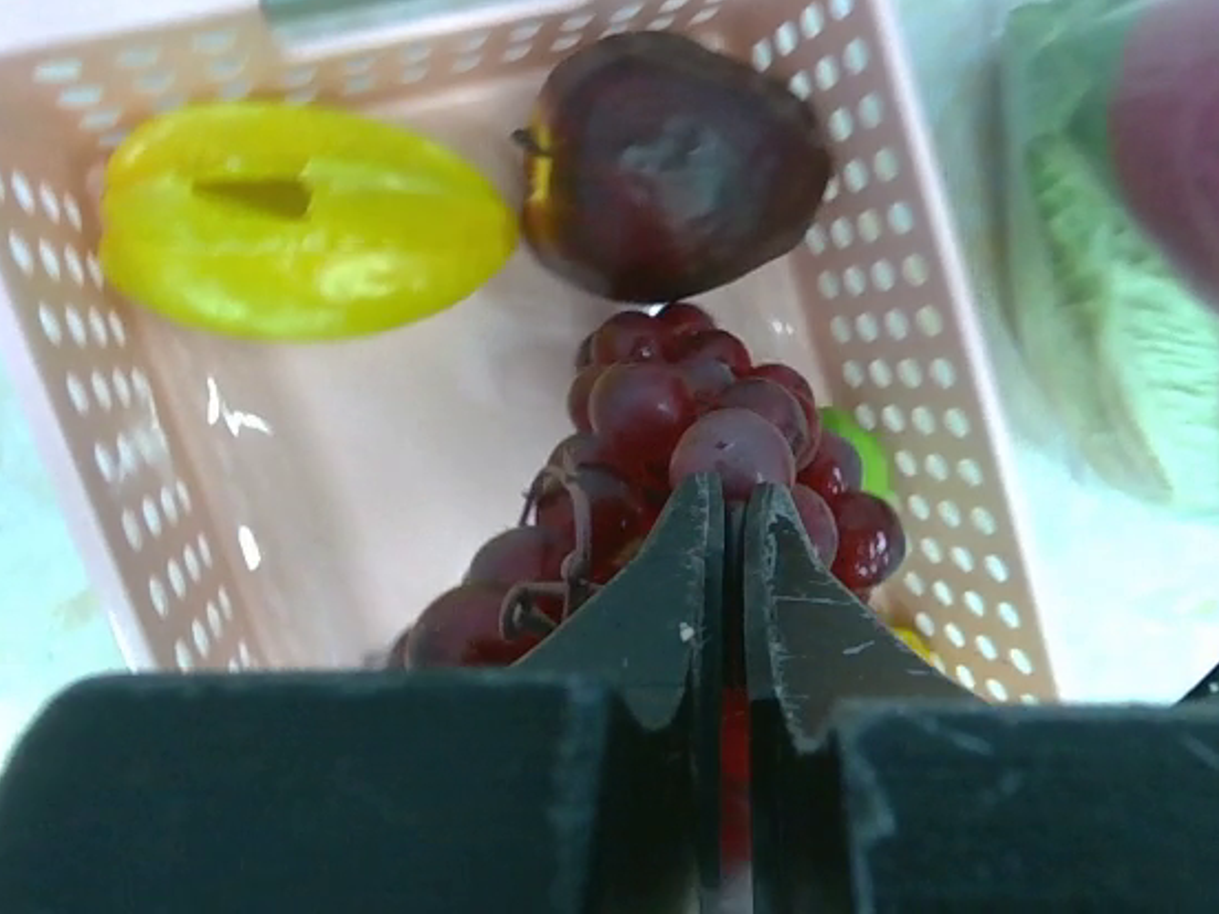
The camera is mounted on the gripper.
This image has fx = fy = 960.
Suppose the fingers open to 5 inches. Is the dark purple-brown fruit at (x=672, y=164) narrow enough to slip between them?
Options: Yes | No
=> Yes
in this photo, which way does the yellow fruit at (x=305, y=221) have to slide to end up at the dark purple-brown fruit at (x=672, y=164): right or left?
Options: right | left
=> right
